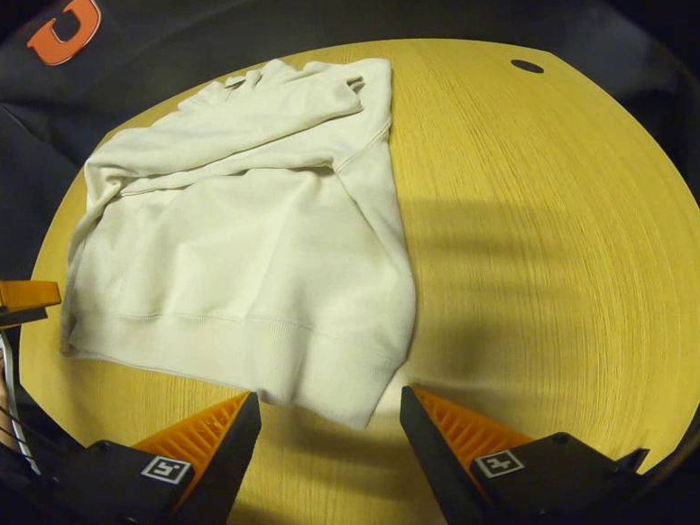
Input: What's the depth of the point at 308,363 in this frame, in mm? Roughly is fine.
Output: 169
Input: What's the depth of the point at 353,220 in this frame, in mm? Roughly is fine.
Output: 198
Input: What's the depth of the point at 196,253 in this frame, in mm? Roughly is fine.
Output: 218
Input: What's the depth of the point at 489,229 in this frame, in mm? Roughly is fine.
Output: 186
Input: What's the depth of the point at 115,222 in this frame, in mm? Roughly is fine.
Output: 279
